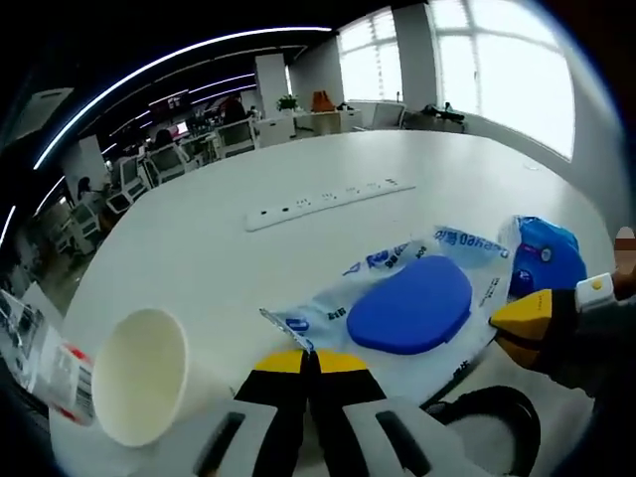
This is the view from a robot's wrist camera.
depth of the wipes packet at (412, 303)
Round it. 14 cm
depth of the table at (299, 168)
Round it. 48 cm
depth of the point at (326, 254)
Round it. 23 cm
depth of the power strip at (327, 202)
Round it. 32 cm
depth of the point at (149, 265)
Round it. 26 cm
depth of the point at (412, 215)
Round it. 27 cm
